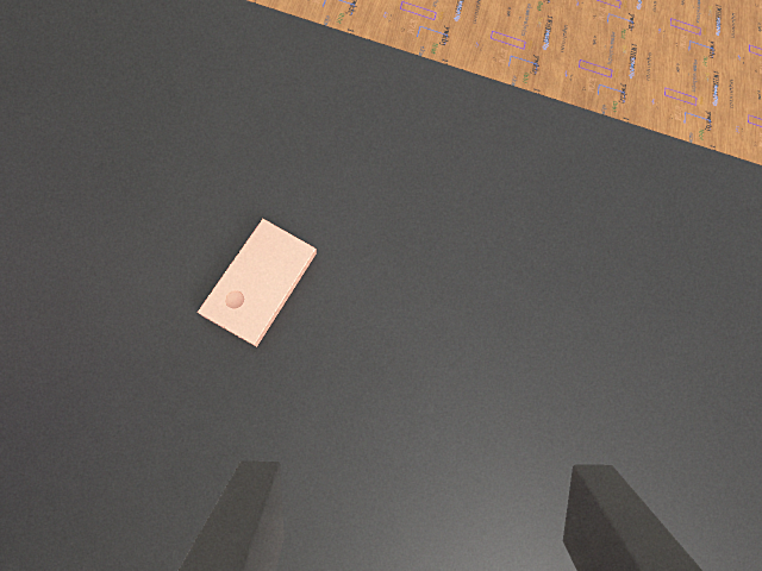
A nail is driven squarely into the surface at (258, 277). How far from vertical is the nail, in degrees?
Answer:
0
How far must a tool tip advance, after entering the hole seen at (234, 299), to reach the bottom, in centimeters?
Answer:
0.3
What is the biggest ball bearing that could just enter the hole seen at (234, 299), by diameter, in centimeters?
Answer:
1.1
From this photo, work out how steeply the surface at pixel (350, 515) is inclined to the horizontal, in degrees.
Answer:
0
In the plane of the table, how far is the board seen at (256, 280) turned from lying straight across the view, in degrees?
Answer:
61
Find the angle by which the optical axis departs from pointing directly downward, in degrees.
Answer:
17
